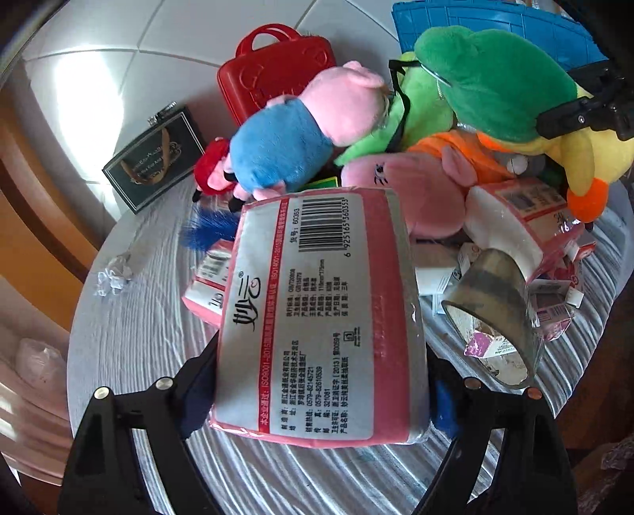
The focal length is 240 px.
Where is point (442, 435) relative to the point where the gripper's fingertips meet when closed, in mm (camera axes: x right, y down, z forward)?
(95, 90, 1)

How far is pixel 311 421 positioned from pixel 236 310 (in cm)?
5.1

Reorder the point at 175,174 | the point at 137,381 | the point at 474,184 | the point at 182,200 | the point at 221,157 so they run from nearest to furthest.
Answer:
the point at 474,184
the point at 137,381
the point at 221,157
the point at 182,200
the point at 175,174

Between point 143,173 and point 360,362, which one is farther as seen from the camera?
point 143,173

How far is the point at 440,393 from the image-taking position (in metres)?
0.068

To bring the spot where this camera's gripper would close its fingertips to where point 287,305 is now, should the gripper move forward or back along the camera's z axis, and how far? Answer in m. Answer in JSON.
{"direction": "back", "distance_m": 0.041}

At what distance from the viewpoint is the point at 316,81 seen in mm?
193

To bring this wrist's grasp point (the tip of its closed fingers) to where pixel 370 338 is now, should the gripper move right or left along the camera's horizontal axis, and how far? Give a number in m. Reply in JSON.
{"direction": "right", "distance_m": 0.019}

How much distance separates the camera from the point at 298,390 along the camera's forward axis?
0.244 ft

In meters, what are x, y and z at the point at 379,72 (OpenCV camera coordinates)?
(0.232, -0.720, 0.660)

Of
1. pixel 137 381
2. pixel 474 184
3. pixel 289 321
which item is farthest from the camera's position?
pixel 137 381

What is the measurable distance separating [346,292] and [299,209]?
0.047 meters

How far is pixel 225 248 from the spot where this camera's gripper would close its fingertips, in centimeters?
14.7

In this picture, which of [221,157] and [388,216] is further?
[221,157]

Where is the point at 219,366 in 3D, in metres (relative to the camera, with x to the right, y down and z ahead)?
(-0.037, 0.038, 0.084)

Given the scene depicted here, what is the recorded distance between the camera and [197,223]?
0.307 meters

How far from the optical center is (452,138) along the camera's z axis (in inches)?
7.20

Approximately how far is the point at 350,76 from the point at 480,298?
0.684 feet

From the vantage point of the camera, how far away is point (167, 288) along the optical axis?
1.011 ft

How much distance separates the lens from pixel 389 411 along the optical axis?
0.222 feet

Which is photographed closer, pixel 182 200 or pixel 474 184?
pixel 474 184

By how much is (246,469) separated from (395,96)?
1.201 ft

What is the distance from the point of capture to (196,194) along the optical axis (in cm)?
41.7

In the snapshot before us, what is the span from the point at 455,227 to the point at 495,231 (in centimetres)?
3.6

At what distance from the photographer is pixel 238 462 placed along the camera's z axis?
0.153 metres

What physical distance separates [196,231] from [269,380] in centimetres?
28.7

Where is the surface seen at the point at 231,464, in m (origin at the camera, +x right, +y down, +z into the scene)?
(-0.074, 0.172, 0.152)
